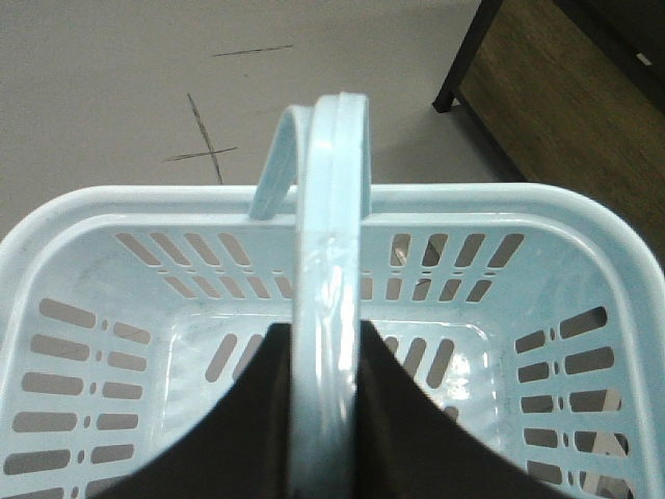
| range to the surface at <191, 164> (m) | 1.437 |
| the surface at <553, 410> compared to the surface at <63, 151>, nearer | surface at <553, 410> |
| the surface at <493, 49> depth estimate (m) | 1.444 |
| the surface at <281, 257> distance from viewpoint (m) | 0.274 |
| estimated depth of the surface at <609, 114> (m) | 1.174 |
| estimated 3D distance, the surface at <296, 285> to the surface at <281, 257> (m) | 0.172 |
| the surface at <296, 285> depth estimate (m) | 0.103 |
